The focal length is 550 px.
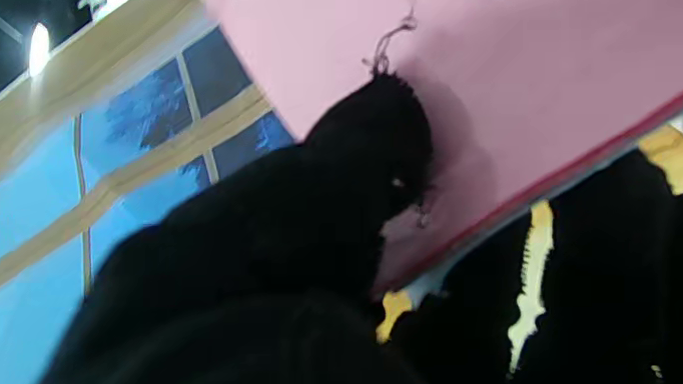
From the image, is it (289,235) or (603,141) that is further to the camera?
(603,141)

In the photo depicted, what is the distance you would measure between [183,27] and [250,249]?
102.3 cm

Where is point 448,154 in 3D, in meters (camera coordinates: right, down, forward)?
(0.022, -0.008, 0.112)

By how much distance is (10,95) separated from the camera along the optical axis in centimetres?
116.2

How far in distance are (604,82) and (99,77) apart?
1.07 meters

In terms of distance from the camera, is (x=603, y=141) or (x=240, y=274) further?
(x=603, y=141)

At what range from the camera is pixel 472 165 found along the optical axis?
0.357ft

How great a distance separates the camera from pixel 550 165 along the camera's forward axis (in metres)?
0.10

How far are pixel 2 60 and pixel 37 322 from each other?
12.418ft

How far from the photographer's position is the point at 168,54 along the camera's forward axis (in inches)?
38.33

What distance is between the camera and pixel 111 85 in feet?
3.28

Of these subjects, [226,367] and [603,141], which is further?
[603,141]

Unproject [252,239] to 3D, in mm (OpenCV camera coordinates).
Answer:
(-11, 6, 70)

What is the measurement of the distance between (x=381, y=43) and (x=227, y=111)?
72.1 centimetres

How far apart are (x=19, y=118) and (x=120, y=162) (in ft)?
1.21

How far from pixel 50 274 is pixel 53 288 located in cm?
2.8

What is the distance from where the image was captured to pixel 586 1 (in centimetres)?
10.0

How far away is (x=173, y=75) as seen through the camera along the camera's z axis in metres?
0.93

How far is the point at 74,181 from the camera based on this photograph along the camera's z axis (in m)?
0.88

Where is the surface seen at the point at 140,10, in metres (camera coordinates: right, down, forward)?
(-0.396, -0.364, 1.114)

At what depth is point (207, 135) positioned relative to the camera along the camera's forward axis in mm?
803
